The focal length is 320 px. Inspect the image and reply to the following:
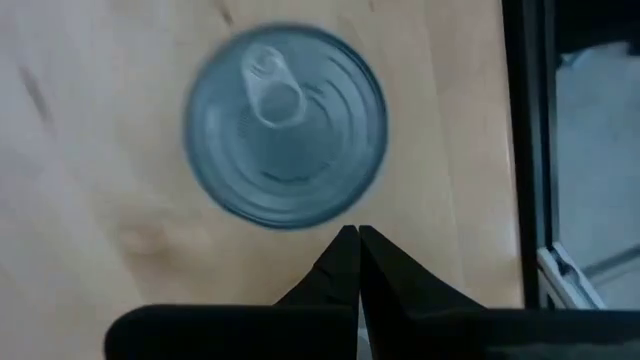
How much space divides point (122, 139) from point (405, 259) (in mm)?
149

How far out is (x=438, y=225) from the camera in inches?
8.67

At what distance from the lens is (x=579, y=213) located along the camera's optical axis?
9.81 inches

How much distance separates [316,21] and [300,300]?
0.152 metres

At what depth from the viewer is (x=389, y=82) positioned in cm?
18.7

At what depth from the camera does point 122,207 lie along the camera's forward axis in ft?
0.547

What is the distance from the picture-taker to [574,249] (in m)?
0.258

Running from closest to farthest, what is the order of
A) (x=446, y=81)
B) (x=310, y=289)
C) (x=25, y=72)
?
(x=310, y=289), (x=25, y=72), (x=446, y=81)

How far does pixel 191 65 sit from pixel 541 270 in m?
0.288

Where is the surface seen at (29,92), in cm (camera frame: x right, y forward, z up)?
(-13.3, 14.5, 4.2)

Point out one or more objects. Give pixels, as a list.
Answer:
- silver can [285, 126]

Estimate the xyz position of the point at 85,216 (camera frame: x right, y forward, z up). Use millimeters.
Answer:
(-121, 163, -16)

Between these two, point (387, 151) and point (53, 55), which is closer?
point (53, 55)

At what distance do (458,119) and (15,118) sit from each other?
234 millimetres

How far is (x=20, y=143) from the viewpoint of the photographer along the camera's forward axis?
149 millimetres

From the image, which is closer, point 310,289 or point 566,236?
point 310,289

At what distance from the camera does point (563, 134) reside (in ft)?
0.743

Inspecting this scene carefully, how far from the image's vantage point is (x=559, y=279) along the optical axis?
0.818ft
